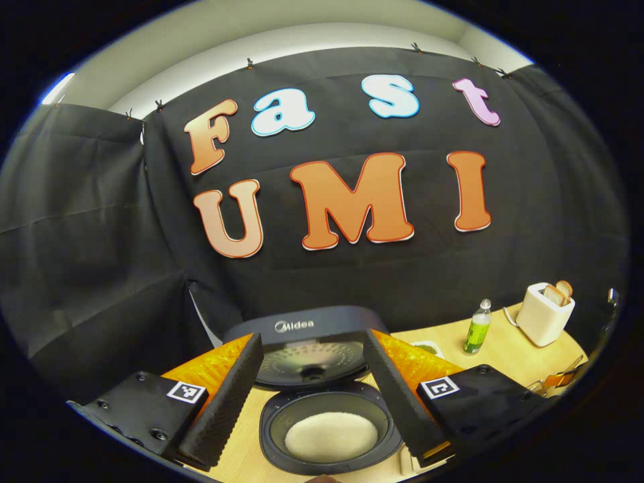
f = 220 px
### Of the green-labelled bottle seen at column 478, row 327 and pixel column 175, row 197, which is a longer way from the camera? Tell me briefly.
The farther one is pixel column 175, row 197.

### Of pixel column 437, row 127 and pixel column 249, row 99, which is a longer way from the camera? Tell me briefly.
The farther one is pixel column 249, row 99.

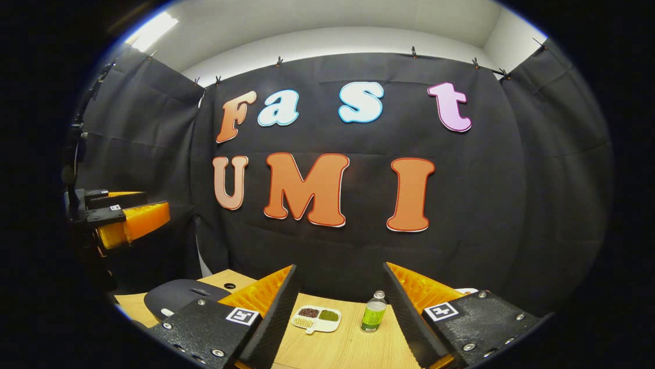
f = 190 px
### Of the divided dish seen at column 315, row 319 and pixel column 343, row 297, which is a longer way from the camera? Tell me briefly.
The farther one is pixel column 343, row 297.

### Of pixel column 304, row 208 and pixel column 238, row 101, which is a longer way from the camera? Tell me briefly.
The farther one is pixel column 238, row 101.

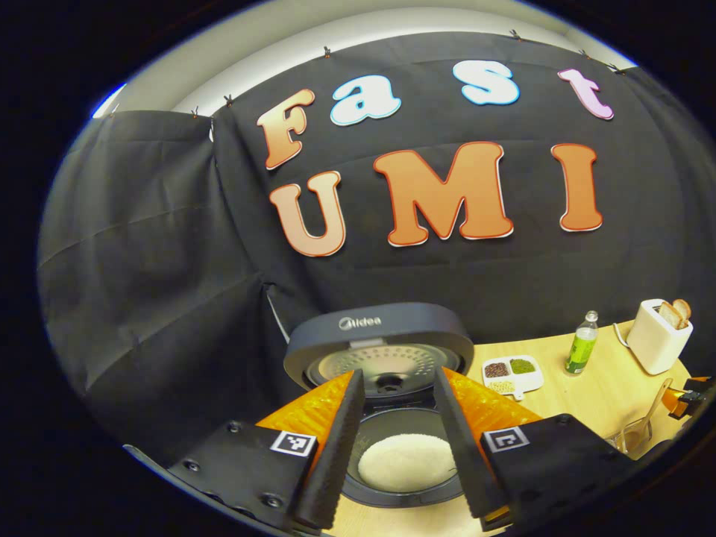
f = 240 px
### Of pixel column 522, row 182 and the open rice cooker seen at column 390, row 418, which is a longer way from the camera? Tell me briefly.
The farther one is pixel column 522, row 182.

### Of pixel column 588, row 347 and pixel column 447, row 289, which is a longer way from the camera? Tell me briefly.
The farther one is pixel column 447, row 289.

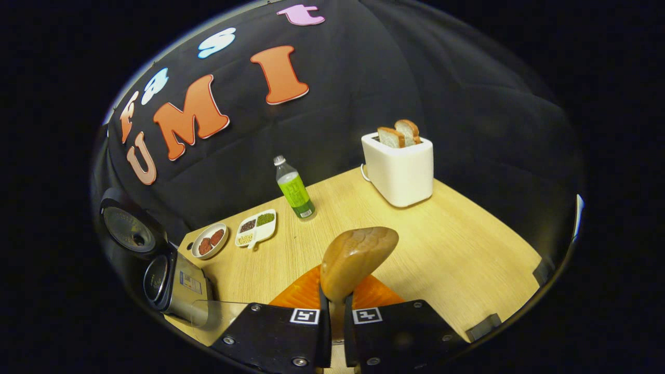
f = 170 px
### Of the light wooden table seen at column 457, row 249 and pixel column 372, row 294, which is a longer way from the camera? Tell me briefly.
The farther one is the light wooden table seen at column 457, row 249.

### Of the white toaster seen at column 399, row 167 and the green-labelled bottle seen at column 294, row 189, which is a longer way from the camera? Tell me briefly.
The farther one is the green-labelled bottle.

